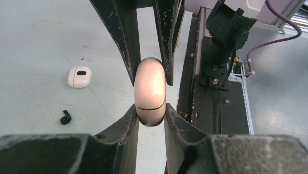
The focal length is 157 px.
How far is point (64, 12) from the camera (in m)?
0.505
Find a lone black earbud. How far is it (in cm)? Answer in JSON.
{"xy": [65, 117], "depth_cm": 28.5}
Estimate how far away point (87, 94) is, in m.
0.328
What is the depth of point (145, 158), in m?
0.265
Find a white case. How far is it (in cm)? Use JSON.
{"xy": [79, 77], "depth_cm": 32.5}
